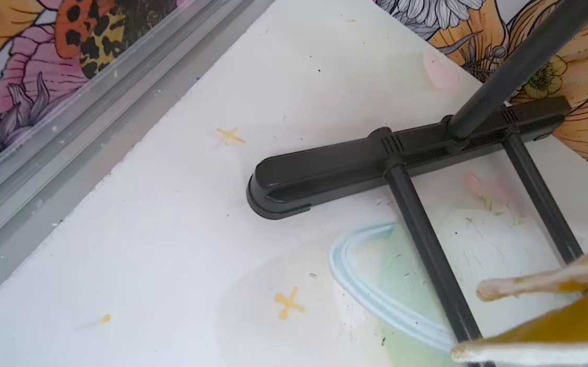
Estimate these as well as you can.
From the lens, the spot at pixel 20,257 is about 249 mm away.
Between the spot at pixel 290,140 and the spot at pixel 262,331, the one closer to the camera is the spot at pixel 262,331.
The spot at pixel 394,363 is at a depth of 254 mm.
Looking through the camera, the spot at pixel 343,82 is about 360 mm away.
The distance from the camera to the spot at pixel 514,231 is 327 mm.
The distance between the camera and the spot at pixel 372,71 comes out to 374 mm.
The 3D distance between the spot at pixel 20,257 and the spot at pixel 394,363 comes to 255 mm.
